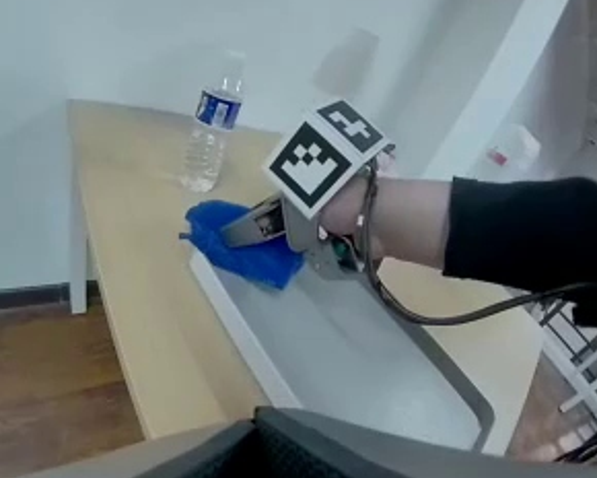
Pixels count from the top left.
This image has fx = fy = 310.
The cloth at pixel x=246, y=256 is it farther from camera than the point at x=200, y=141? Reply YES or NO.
NO
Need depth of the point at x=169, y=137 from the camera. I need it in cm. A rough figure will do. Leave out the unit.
65
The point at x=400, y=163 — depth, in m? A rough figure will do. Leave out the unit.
1.46
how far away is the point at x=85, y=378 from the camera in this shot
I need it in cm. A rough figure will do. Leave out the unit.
78
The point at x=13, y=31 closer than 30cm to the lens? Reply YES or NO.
NO
